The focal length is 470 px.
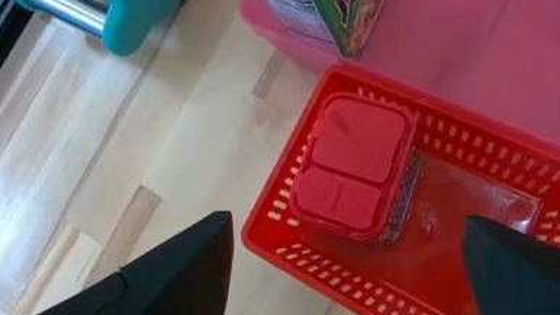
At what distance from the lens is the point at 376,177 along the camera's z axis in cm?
21.3

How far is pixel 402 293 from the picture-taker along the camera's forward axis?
276mm

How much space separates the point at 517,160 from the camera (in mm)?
235

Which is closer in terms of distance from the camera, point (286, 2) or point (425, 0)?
point (286, 2)

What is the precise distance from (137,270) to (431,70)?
0.27 meters

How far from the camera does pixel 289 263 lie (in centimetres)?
24.7

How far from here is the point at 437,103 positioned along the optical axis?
233mm

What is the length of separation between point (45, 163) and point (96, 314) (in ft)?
1.18

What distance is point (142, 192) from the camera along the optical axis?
34.9 cm

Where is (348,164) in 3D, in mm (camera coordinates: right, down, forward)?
(32, 3, 218)

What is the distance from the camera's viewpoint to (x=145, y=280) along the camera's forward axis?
7.3 centimetres

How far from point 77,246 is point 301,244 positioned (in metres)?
0.18

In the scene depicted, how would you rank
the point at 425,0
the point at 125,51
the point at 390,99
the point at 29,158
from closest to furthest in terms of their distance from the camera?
the point at 390,99
the point at 425,0
the point at 125,51
the point at 29,158

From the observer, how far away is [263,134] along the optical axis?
32.9 cm

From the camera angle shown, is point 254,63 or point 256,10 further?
point 254,63

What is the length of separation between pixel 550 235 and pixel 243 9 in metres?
0.21

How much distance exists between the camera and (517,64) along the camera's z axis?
11.22 inches

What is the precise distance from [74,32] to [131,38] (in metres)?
0.10

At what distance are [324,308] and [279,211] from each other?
74mm

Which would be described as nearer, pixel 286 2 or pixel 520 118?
pixel 286 2

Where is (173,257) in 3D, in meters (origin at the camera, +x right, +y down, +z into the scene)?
(-0.018, 0.017, 0.082)

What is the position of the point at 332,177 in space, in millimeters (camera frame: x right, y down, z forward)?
(25, 9, 219)

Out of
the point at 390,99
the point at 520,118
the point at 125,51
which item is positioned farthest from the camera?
the point at 125,51
